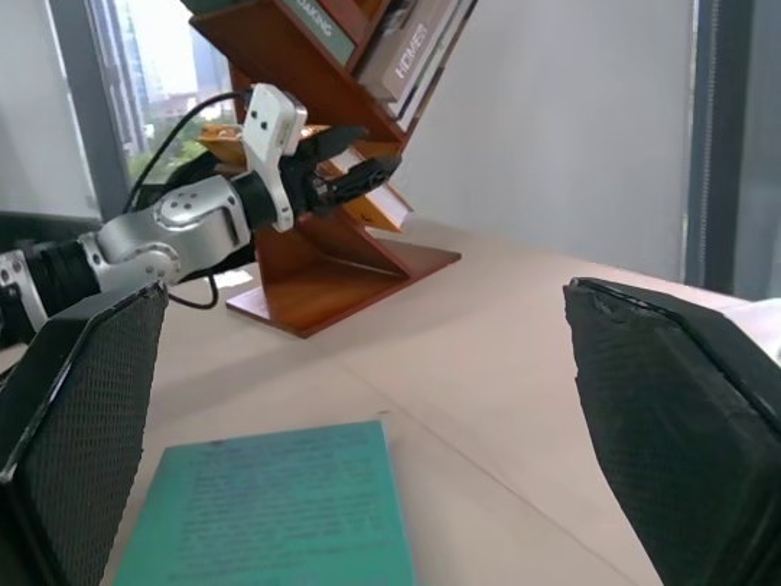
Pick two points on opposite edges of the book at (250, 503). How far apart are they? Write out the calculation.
Physical span ≈ 15.8 cm
Edges: (146, 503), (399, 503)
Span in the image = 399 − 146 = 253 px
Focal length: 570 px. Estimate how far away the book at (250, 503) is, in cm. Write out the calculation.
Distance from the camera = focal length × physical span ÷ span in the image = 570 × 15.8 ÷ 253 = 35.6 cm
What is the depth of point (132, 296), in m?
0.090
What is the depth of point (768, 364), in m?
0.066
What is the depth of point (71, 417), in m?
0.066
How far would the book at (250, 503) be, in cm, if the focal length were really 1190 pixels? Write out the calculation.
Distance from the camera = focal length × physical span ÷ span in the image = 1190 × 15.8 ÷ 253 = 74.3 cm
